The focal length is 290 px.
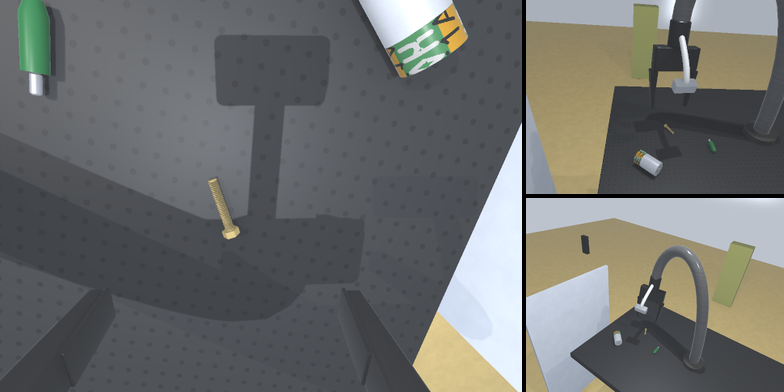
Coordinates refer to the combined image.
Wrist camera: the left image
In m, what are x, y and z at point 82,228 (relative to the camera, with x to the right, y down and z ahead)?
(-0.111, 0.021, 0.179)

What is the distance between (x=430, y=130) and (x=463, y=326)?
56.8 centimetres

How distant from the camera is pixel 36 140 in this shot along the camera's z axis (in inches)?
6.39

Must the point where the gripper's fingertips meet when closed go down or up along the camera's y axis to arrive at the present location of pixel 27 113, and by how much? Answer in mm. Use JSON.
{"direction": "up", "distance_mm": 87}

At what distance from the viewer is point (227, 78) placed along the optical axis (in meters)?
0.161

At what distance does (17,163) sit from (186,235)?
0.341ft

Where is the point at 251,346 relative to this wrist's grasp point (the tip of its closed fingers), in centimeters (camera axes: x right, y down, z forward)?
(0.6, 7.1, 10.1)

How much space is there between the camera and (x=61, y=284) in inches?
7.39

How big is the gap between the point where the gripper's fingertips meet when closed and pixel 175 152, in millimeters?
96

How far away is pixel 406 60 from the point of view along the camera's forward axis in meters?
0.144

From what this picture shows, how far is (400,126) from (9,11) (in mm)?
221

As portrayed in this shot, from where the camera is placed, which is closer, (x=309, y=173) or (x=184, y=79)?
(x=184, y=79)

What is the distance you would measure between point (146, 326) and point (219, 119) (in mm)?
151

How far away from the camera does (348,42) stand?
16.1cm

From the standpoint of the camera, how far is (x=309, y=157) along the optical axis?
0.581ft

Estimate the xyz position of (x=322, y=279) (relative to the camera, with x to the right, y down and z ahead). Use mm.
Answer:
(44, 59, 202)

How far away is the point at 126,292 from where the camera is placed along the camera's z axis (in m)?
0.193

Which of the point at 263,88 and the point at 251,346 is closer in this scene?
the point at 263,88

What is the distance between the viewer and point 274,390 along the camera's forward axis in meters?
0.227

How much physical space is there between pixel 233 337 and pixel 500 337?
533 mm

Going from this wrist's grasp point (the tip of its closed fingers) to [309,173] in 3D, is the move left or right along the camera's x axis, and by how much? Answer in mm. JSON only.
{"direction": "right", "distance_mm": 44}

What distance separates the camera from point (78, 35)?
15.0 centimetres

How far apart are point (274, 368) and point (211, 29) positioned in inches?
9.23

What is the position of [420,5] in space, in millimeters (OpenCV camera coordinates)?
(72, -86, 129)

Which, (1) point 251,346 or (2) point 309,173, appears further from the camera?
(1) point 251,346
